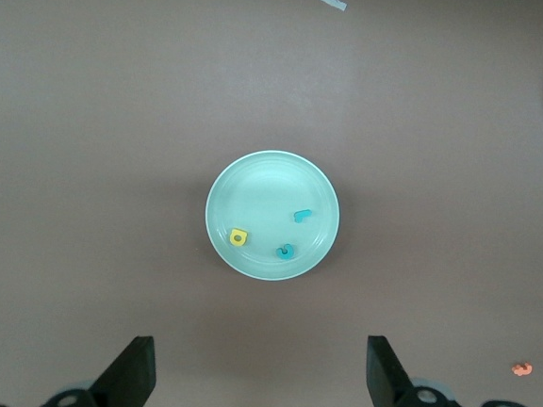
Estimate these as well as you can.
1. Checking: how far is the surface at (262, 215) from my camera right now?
roughly 55.8 cm
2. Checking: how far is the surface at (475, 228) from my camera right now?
roughly 56.6 cm
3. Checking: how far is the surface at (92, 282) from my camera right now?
roughly 58.4 cm
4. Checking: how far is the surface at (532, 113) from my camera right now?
roughly 53.2 cm
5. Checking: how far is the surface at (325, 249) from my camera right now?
roughly 54.8 cm
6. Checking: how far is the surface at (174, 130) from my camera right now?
roughly 53.9 cm
